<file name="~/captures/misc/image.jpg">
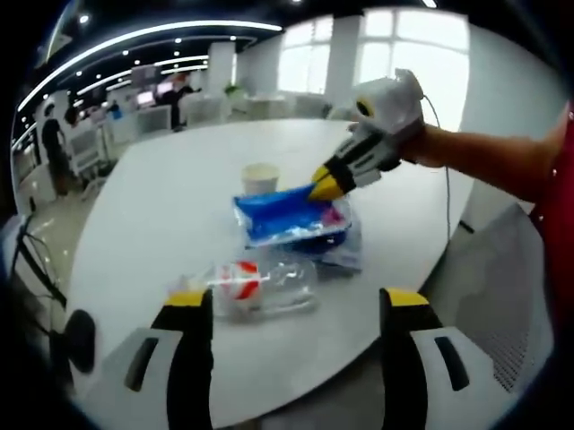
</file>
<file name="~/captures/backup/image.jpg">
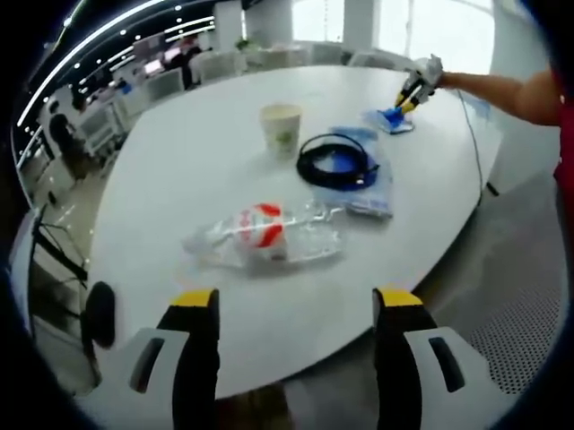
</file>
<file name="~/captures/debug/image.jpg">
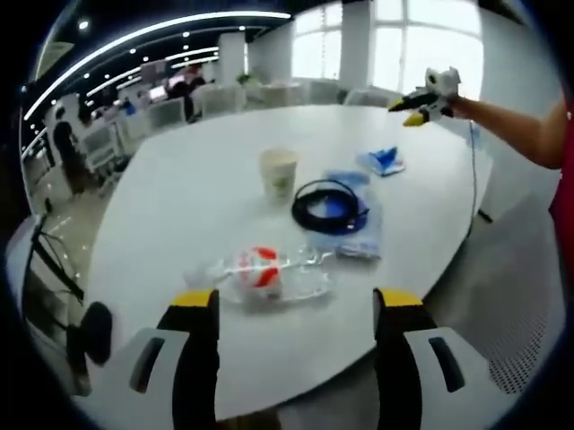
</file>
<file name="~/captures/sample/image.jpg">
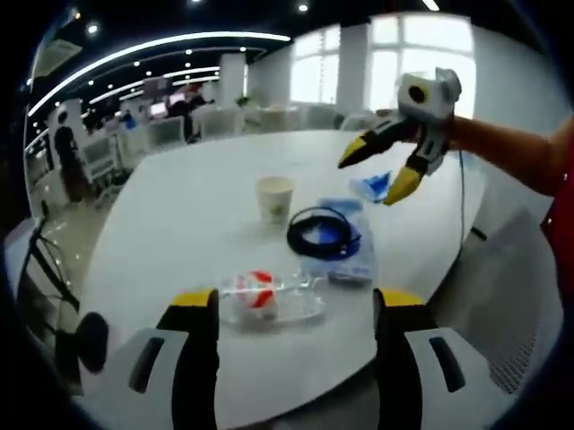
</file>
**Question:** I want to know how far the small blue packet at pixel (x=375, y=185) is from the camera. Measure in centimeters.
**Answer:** Roughly 49.9 centimetres.

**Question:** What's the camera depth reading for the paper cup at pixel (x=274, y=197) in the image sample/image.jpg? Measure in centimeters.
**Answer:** Roughly 32.0 centimetres.

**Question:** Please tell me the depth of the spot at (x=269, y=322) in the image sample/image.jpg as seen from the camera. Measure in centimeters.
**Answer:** Roughly 20.4 centimetres.

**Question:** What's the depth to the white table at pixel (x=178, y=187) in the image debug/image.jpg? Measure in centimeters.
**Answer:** Roughly 38.9 centimetres.

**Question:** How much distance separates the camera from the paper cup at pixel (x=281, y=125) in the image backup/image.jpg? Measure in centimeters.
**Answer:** Roughly 26.4 centimetres.

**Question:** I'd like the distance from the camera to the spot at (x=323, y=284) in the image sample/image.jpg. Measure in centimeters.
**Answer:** Roughly 25.6 centimetres.

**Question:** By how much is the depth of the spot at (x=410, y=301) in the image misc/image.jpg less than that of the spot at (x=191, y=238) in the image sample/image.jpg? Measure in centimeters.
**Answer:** 23.5 centimetres.

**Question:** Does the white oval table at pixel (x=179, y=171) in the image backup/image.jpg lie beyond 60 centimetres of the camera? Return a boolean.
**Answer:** False

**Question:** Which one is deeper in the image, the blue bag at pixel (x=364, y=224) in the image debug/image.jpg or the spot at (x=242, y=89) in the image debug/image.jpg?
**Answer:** The spot at (x=242, y=89) in the image debug/image.jpg.

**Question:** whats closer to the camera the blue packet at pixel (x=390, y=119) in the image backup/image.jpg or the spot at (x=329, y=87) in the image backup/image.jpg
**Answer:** The blue packet at pixel (x=390, y=119) in the image backup/image.jpg.

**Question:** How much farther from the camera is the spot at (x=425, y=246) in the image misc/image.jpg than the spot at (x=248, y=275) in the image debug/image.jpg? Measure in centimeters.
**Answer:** 13.3 centimetres.

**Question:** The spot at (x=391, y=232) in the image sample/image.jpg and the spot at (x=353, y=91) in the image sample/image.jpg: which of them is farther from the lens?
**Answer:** The spot at (x=353, y=91) in the image sample/image.jpg.

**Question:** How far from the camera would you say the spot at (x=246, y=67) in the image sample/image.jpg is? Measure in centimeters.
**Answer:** Roughly 481.5 centimetres.

